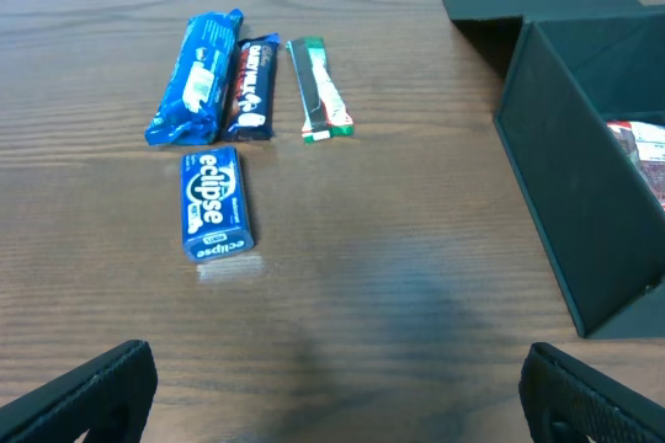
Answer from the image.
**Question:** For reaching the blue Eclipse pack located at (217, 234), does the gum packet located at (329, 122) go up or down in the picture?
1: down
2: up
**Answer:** 1

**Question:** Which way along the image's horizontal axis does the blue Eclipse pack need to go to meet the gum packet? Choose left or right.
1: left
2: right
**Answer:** 2

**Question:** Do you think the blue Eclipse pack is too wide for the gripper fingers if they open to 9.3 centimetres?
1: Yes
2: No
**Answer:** 2

